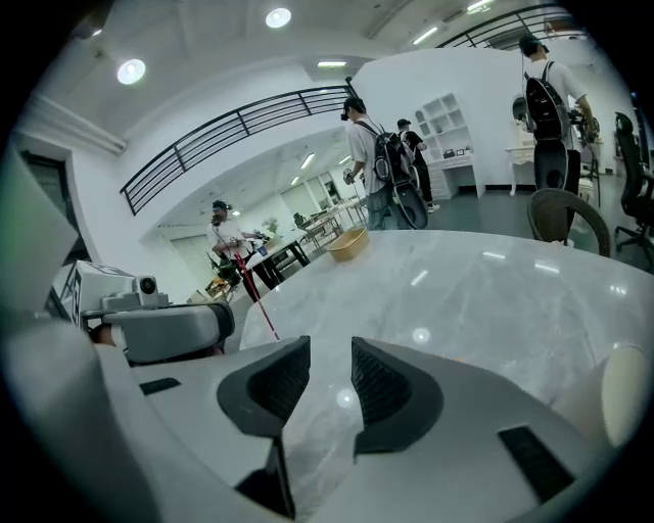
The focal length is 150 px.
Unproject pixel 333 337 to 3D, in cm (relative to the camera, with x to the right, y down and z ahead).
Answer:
(0.6, 14.5, 28.6)

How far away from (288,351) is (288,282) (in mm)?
573

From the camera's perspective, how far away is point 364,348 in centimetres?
8.5

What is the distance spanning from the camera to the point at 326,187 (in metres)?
4.839

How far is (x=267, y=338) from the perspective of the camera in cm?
36.9

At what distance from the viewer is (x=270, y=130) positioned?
2428 millimetres

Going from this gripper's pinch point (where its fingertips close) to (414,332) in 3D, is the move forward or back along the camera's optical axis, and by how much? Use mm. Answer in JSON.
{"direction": "forward", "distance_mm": 109}

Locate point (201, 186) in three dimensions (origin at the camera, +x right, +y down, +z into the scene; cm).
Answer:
(-246.7, -148.7, 226.1)

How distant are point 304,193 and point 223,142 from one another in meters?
2.873

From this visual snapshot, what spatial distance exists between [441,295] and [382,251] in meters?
0.263

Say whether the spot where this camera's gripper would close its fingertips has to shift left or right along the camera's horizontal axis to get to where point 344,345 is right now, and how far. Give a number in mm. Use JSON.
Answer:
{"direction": "right", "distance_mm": 32}

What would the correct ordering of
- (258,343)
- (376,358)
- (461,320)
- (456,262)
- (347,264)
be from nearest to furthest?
(376,358) → (461,320) → (456,262) → (258,343) → (347,264)

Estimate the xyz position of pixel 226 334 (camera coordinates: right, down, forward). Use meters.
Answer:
(-0.070, 0.048, 0.087)

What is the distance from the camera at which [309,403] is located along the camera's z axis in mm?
185

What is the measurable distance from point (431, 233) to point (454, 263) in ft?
0.575

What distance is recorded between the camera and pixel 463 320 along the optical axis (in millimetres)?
184

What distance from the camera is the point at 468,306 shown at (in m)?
0.195

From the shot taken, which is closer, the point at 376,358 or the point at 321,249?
the point at 376,358

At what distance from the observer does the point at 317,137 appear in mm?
2917

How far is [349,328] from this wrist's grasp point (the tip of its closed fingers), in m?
0.200

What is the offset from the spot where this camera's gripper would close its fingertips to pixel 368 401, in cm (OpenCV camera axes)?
(3.1, 3.4, -3.0)

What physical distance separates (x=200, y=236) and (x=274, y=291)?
5165 mm

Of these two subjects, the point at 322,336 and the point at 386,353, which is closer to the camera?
the point at 386,353

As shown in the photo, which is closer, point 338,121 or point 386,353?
point 386,353

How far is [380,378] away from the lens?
0.069m

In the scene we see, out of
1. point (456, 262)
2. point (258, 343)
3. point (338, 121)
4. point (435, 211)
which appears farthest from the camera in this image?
point (338, 121)

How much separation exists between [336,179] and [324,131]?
188.0cm
